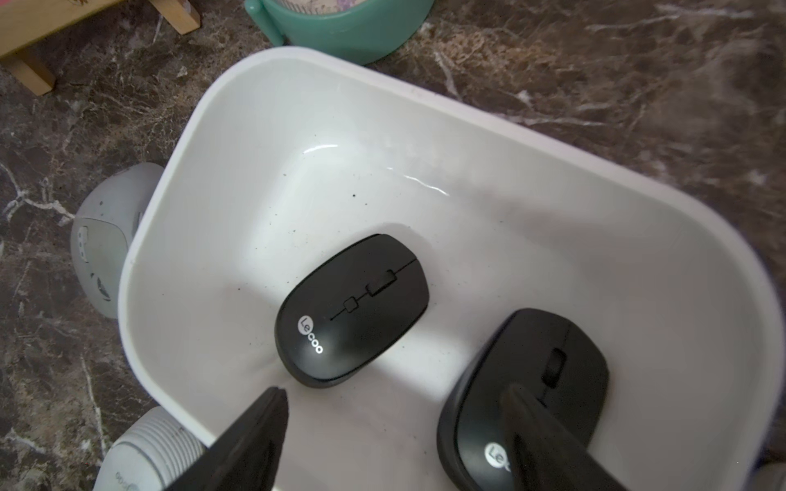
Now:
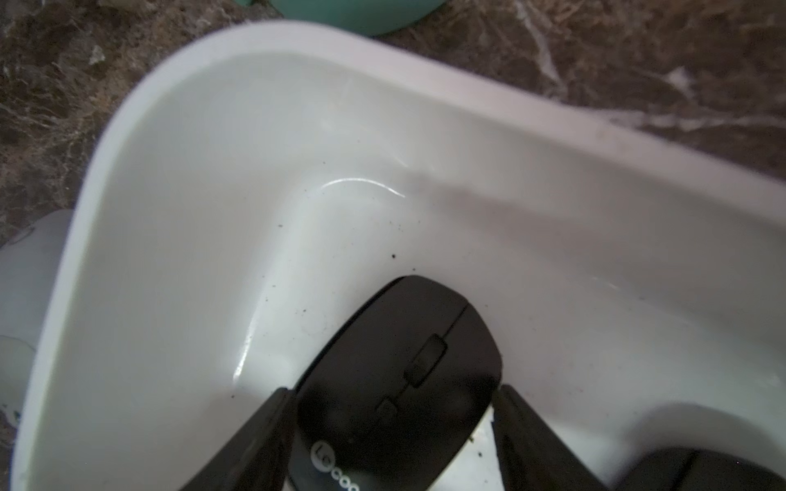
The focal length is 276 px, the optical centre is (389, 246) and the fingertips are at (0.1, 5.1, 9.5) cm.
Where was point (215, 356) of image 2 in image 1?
[232, 254]
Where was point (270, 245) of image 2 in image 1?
[277, 186]
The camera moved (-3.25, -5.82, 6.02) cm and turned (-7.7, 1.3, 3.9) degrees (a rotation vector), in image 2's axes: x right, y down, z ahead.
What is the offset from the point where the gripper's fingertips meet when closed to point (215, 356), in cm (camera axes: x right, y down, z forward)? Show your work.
Match in image 1: (232, 254)
Lens distortion: small
With the camera's turn undone = (232, 254) rotated by (7.7, -1.3, -3.9) degrees = (223, 228)
Disparity in y = 228 - 356 = -128 px
Pixels from centre = 228 - 246 = -18 px
Depth = (focal length · move down - pixels from centre · move ahead) / disparity = (276 · (-5.82) - (-18) · 6.02) / (-128) = (-1606.32 - (-108.36)) / (-128) = -1497.96 / (-128) = 11.7 cm
Right of the camera ≈ -7.4 cm
Down from the camera ≈ 4.4 cm
Offset = (right, down, depth) - fingertips = (-7.4, 4.4, 11.7) - (0.1, 5.1, 9.5) = (-7.5, -0.7, 2.2) cm
Would closing now pinch that exact spot? no
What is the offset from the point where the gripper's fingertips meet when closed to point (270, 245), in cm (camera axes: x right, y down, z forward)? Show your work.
Match in image 1: (277, 186)
Lens distortion: small, but non-square pixels can throw off triangulation
Estimated depth ≈ 12.2 cm
Right of the camera = (x - centre x) · depth / focal length = (270 - 389) · 12.2 / 276 = -5.3 cm
Down from the camera = (y - centre y) · depth / focal length = (245 - 246) · 12.2 / 276 = 0.0 cm
Offset = (right, down, depth) - fingertips = (-5.3, 0.0, 12.2) - (0.1, 5.1, 9.5) = (-5.4, -5.1, 2.7) cm
Would closing now pinch that exact spot? no
